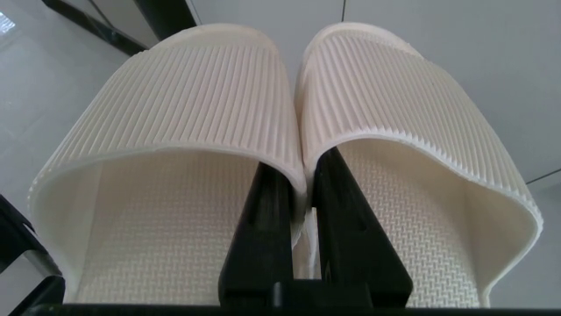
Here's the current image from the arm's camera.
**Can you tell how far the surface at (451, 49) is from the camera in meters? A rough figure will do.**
0.30

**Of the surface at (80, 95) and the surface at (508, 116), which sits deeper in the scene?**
surface at (80, 95)

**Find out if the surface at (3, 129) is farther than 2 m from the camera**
No.

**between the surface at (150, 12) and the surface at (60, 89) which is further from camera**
surface at (60, 89)

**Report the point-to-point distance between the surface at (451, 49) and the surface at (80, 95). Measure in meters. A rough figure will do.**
1.17

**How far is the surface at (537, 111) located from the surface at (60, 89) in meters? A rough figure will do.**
1.34

